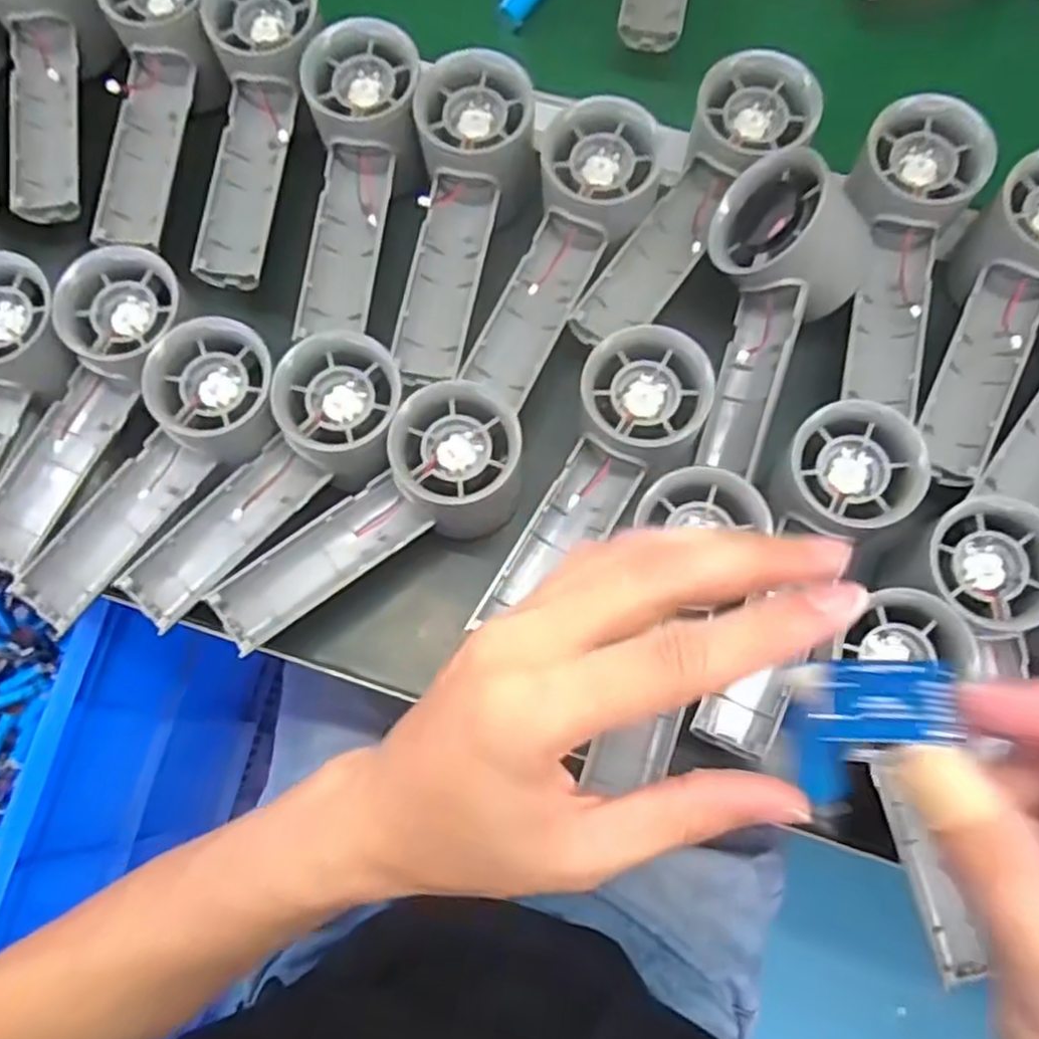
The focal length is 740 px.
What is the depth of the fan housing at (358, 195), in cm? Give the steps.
Endpoints: (362, 18), (353, 331)
Physical span ≈ 15.8 cm
Apparent span = √((362 − 353)² + (331 − 18)²) = 313 px
Depth = focal length × physical span ÷ apparent span = 740 × 15.8 ÷ 313 = 37.4 cm
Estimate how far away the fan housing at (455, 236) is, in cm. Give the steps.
Endpoints: (479, 48), (449, 378)
Physical span ≈ 16.6 cm
Apparent span = √((479 − 449)² + (378 − 48)²) = 331 px
Depth = focal length × physical span ÷ apparent span = 740 × 16.6 ÷ 331 = 37.1 cm
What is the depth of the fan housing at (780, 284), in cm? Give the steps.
Endpoints: (839, 177), (697, 464)
Physical span ≈ 15.1 cm
Apparent span = √((839 − 697)² + (464 − 177)²) = 320 px
Depth = focal length × physical span ÷ apparent span = 740 × 15.1 ÷ 320 = 34.9 cm
